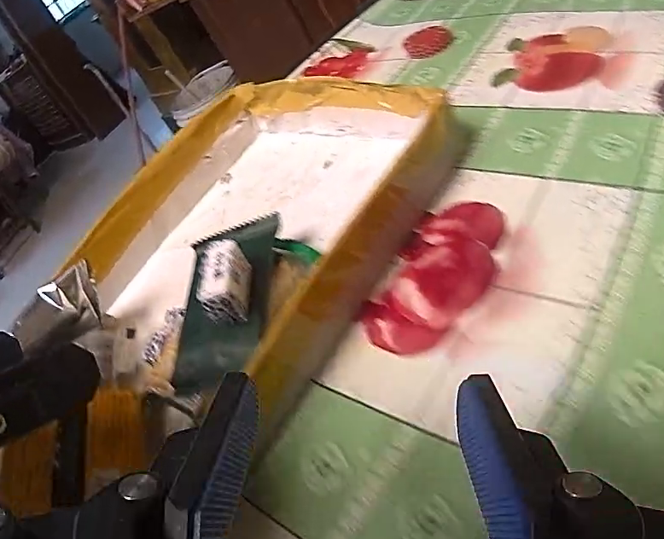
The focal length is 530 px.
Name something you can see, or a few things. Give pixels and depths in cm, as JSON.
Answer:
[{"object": "glossy green-checked fruit-print tablecloth", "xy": [636, 193], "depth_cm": 20.3}]

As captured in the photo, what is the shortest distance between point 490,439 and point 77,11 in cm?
505.6

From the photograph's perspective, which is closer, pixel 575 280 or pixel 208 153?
pixel 575 280

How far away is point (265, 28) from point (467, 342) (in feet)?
4.844

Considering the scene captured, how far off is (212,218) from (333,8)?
1223 millimetres

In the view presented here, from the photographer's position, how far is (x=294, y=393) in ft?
0.691

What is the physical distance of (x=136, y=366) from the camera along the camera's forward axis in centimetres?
26.0

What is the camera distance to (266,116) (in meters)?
0.363

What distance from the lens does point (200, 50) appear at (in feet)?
6.454

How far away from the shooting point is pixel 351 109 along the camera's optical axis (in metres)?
0.313

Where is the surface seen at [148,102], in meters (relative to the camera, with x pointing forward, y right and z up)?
(2.447, -0.930, 0.832)

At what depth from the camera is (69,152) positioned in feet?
12.025

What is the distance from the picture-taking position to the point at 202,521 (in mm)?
76

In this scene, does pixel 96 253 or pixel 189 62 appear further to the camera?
pixel 189 62

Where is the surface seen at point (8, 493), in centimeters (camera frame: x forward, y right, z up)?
(17.3, -13.4, -9.3)

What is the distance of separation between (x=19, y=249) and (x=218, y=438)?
329.1 cm

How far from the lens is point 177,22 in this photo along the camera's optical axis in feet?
6.110

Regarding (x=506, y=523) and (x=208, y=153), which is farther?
(x=208, y=153)
